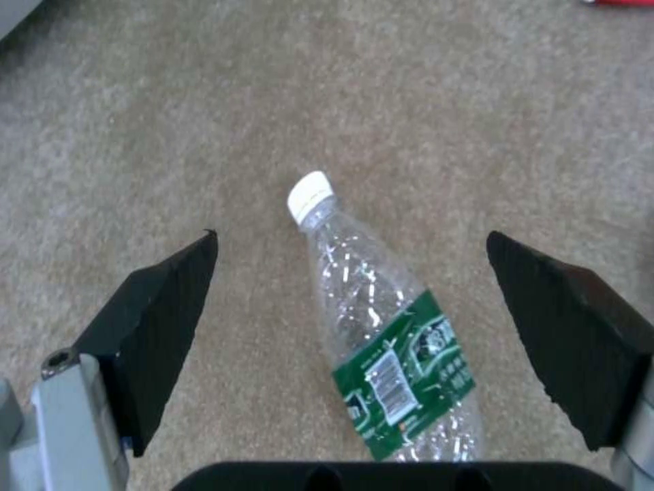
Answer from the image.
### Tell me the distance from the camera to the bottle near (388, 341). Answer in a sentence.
Seen from the camera, the bottle near (388, 341) lies at a depth of 21.5 cm.

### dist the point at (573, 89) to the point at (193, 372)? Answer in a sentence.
The 3D distance between the point at (573, 89) and the point at (193, 372) comes to 36.3 cm.

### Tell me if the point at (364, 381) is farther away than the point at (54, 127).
Nope

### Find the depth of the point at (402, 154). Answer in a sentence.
The camera is separated from the point at (402, 154) by 27.4 cm.

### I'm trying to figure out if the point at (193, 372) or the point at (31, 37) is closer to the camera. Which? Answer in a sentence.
Between the point at (193, 372) and the point at (31, 37), the lens is nearest to the point at (193, 372).

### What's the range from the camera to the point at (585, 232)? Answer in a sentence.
The point at (585, 232) appears at a camera distance of 26.5 cm.

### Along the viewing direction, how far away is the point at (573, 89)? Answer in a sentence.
The estimated depth of the point at (573, 89) from the camera is 28.7 cm.

